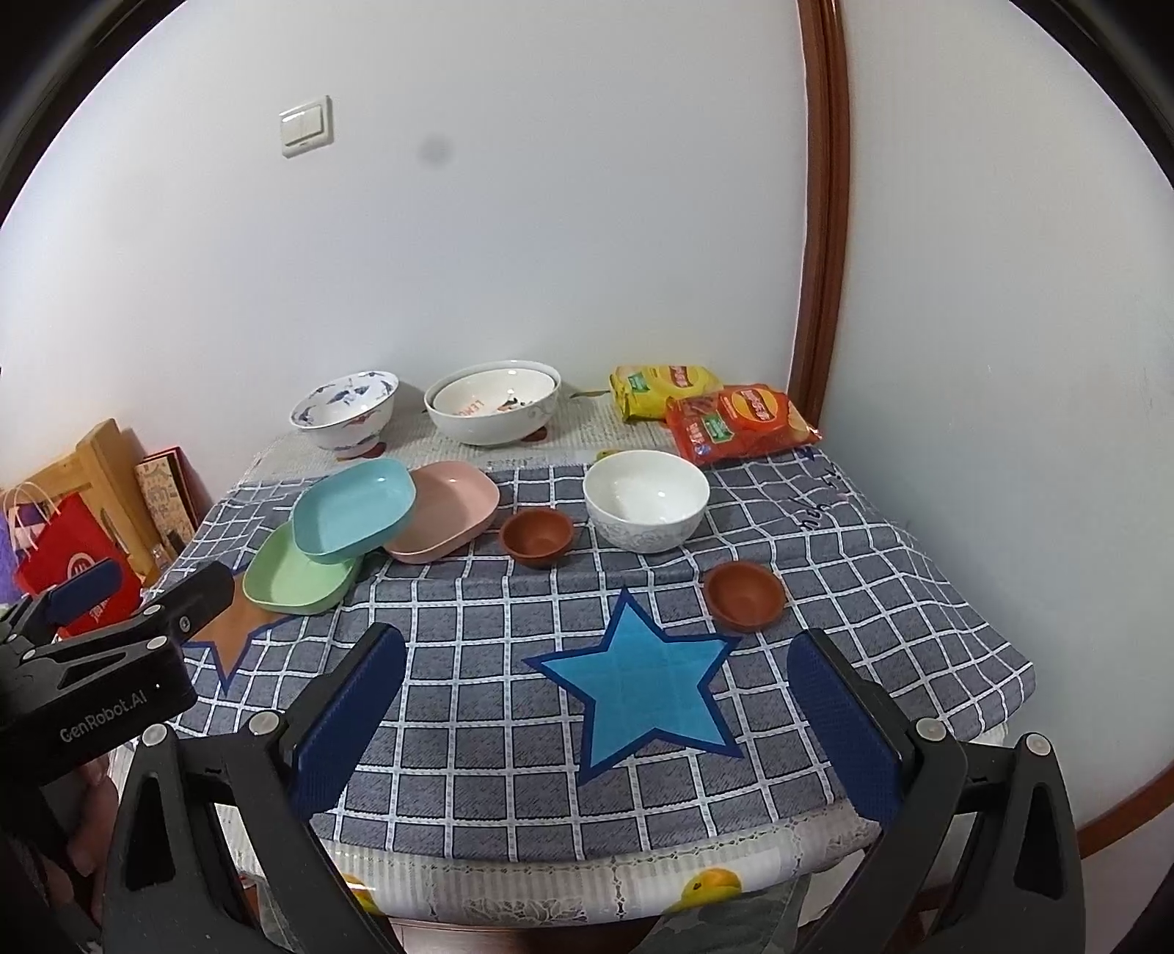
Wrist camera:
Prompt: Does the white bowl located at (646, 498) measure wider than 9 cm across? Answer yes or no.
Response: Yes.

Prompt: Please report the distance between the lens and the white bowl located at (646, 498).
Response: That's 47.3 cm.

